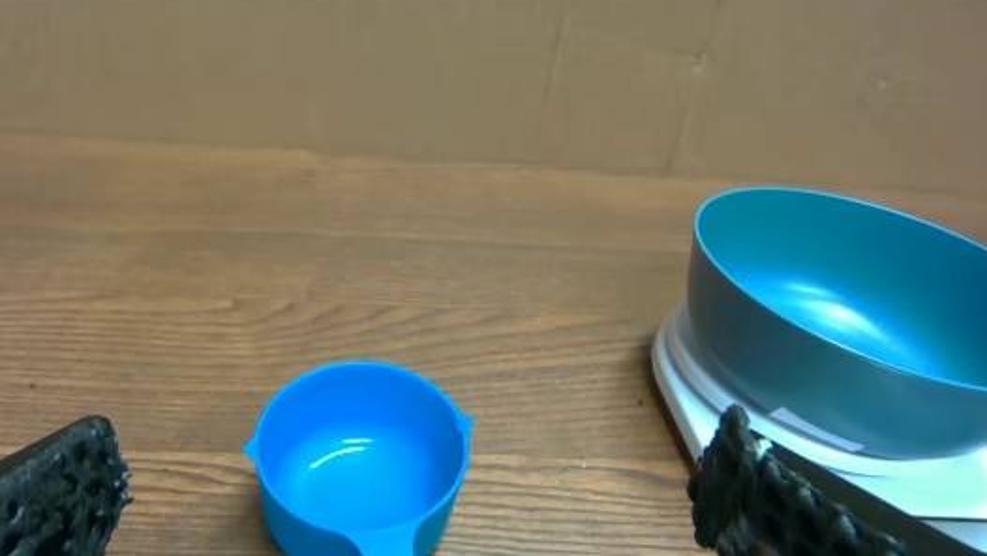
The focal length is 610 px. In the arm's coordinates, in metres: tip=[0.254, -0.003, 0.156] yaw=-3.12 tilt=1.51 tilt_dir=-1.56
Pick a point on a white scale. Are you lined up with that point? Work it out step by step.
White scale: pixel (956, 491)
Where the gripper would land, going straight down: below the image
Gap right in the image ≈ 0.266 m
Gap up in the image ≈ 0.119 m
Image right, in the arm's axes = (cos(yaw), sin(yaw)) = (cos(-3.12), sin(-3.12)) = (-1.000, -0.022)
Image up, in the arm's axes = (-sin(yaw), cos(yaw)) = (0.022, -1.000)
Move = gap right × image right + gap up × image up = 0.266 × (-1.000, -0.022) + 0.119 × (0.022, -1.000) = (-0.263, -0.125) m
New position = tip + move = (0.254, -0.003) + (-0.263, -0.125) = (-0.009, -0.128) m
Length of the move = √((-0.263)² + (-0.125)²) = 0.291 m
Lined up (within 0.02 m)? 0.291 ≥ 0.02, so no
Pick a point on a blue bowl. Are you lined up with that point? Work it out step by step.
Blue bowl: pixel (856, 307)
Where the gripper would land, going straight down: below the image
Gap right in the image ≈ 0.271 m
Gap up in the image ≈ 0.224 m
Image right, in the arm's axes = (cos(yaw), sin(yaw)) = (cos(-3.12), sin(-3.12)) = (-1.000, -0.022)
Image up, in the arm's axes = (-sin(yaw), cos(yaw)) = (0.022, -1.000)
Move = gap right × image right + gap up × image up = 0.271 × (-1.000, -0.022) + 0.224 × (0.022, -1.000) = (-0.266, -0.230) m
New position = tip + move = (0.254, -0.003) + (-0.266, -0.230) = (-0.012, -0.233) m
Length of the move = √((-0.266)² + (-0.230)²) = 0.352 m
Lined up (within 0.02 m)? 0.352 ≥ 0.02, so no
